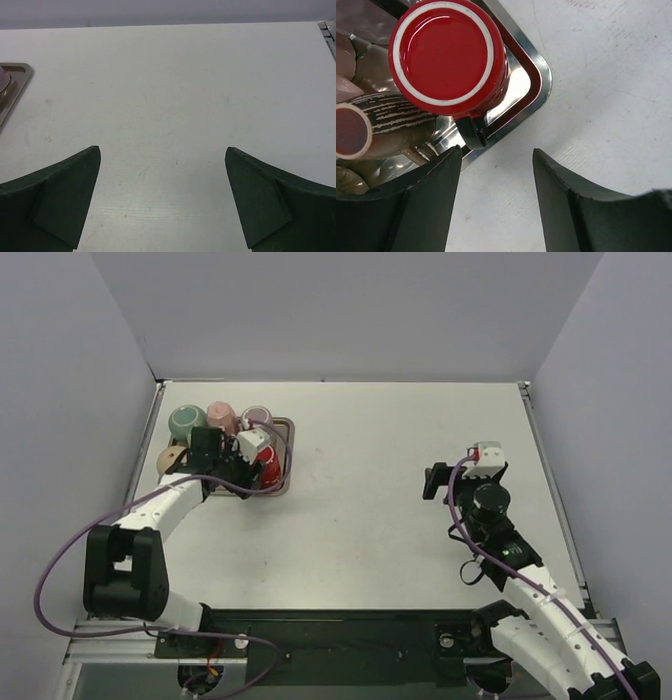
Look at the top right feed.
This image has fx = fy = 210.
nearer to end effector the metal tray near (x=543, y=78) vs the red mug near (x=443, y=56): the red mug
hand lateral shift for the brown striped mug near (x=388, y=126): left by 86mm
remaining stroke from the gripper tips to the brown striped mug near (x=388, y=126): 21mm
